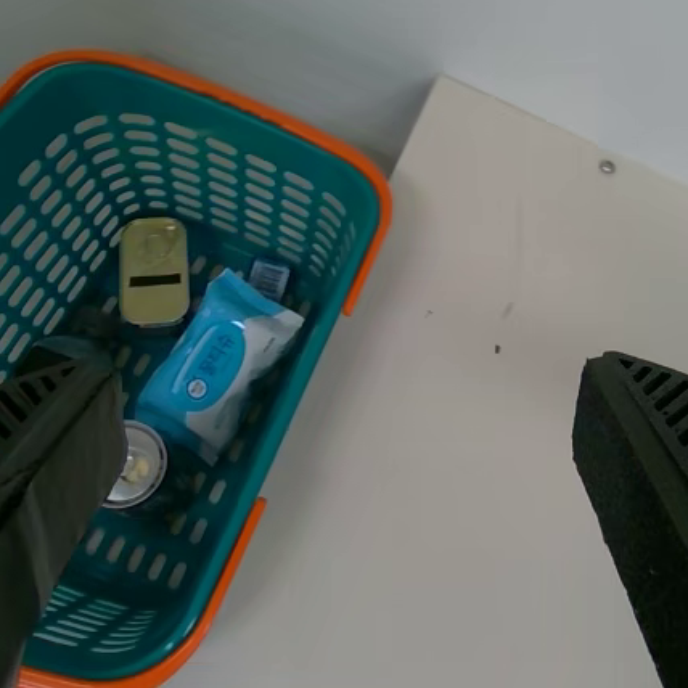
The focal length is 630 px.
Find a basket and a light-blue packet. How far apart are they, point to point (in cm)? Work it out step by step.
Basket: pixel (94, 142), depth: about 48.7 cm
Light-blue packet: pixel (193, 399), depth: about 50.5 cm
Difference in the image plane: about 21.6 cm
Depth difference = 50.5 - 48.7 = 1.8 cm
Total distance = sqrt(difference in the image plane^2 + depth difference^2) = sqrt(21.6^2 + 1.8^2) = 21.7 cm
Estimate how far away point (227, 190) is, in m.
0.54
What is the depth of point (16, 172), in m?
0.43
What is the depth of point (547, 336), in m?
0.48
